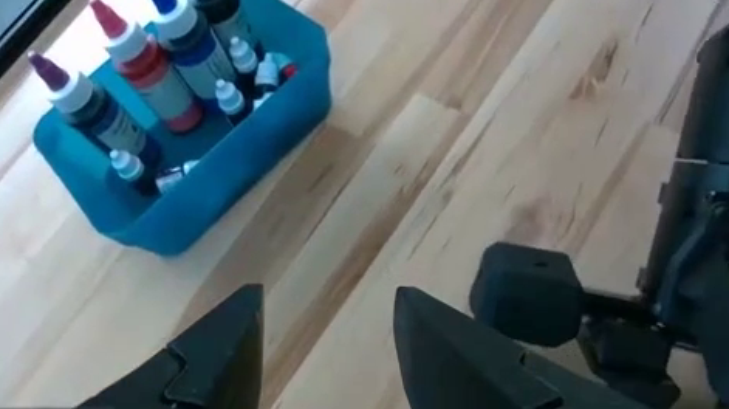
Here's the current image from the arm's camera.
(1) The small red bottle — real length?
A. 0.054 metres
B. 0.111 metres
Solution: B
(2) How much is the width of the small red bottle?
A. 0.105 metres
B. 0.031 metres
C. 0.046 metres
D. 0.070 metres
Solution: B
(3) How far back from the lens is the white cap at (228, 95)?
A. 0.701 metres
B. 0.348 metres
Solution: B
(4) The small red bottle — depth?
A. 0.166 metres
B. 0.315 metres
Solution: B
